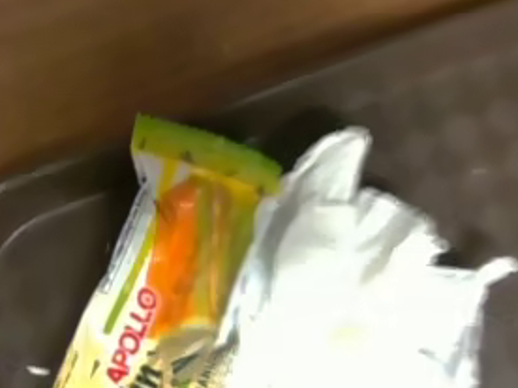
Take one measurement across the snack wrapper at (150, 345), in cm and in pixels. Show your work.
Physical size ≈ 4.1 cm
Edge pixels: (82, 323), (209, 364)
Apparent size = √((209 - 82)² + (364 - 323)²) = 133 px
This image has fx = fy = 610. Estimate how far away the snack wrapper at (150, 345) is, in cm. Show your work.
Depth = focal length · physical size / apparent size = 610 · 4.1 / 133 = 18.8 cm
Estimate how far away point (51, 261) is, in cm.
20.6
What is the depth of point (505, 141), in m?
0.22
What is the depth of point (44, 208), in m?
0.21
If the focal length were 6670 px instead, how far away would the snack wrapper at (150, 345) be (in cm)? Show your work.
Depth = focal length · physical size / apparent size = 6670 · 4.1 / 133 = 205.6 cm
